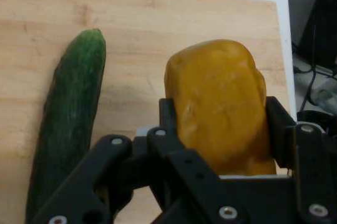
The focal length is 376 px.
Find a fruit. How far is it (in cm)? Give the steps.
Pixel: (219, 97)
Edges: (176, 115), (266, 104)
Size in the image = √((266 − 176)² + (115 − 104)²) = 91 px
Physical size ≈ 4.4 cm
Distance from the camera = focal length × physical size ÷ size in the image = 376 × 4.4 ÷ 91 = 18.2 cm
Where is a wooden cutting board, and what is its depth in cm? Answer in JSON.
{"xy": [13, 25], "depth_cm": 33.9}
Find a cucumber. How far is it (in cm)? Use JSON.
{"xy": [72, 106], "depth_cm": 27.9}
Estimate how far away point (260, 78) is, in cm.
19.1
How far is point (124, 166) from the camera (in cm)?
13.6
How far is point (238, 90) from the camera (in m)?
0.181
